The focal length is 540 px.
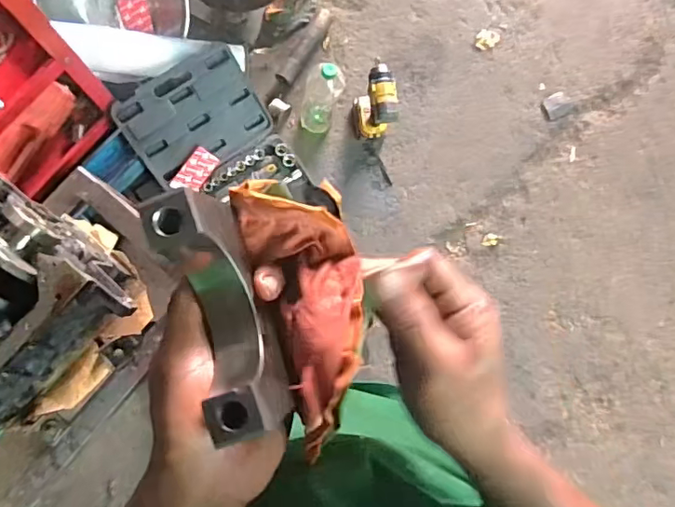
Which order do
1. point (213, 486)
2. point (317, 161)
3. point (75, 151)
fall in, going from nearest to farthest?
1. point (213, 486)
2. point (75, 151)
3. point (317, 161)

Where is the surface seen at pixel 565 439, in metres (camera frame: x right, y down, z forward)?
(0.653, 0.532, 1.529)

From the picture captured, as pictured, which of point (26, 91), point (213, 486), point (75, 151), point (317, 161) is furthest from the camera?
point (317, 161)

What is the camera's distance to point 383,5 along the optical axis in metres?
1.572

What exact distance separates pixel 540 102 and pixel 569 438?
981 millimetres

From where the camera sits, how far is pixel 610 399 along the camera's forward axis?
60.17 inches

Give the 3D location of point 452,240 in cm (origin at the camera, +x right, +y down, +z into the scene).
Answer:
(32.8, -3.5, 152.3)

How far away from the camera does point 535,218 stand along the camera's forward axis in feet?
5.152

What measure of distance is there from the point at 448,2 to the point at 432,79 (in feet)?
0.854

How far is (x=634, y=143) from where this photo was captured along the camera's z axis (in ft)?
5.365

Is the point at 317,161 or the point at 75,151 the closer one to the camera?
the point at 75,151

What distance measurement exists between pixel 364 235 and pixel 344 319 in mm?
1214

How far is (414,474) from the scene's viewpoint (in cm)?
36.1

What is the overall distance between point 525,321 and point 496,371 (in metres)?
1.332

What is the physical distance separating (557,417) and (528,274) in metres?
0.416

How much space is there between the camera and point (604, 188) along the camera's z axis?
157.6cm

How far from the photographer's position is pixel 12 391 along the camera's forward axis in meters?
0.787

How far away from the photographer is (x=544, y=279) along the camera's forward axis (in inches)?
61.64

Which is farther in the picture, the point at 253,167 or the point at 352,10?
the point at 352,10

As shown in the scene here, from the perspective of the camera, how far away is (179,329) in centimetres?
27.3

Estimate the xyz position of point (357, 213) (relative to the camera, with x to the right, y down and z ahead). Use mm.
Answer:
(55, -110, 1496)

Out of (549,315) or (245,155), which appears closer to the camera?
(245,155)

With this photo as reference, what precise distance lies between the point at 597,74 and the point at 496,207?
0.530 meters
